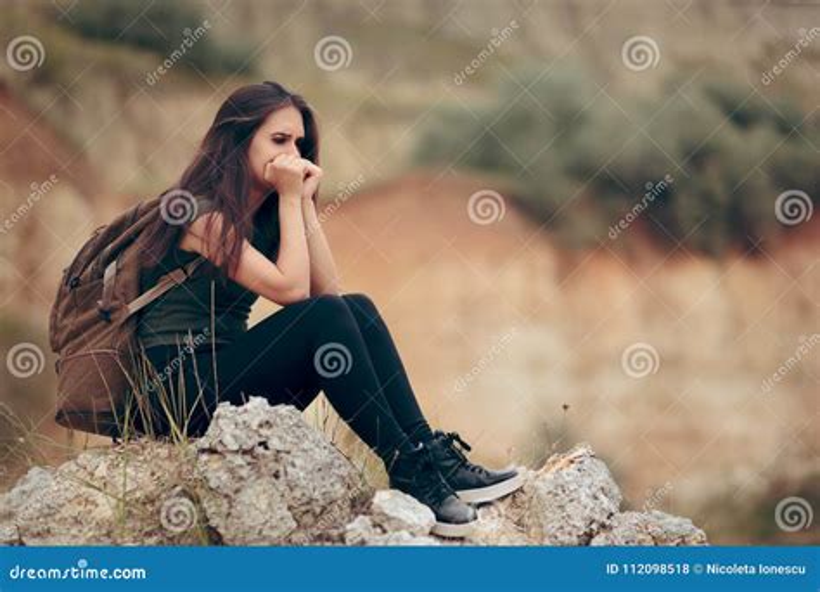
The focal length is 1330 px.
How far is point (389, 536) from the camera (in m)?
4.574
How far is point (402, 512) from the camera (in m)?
4.566
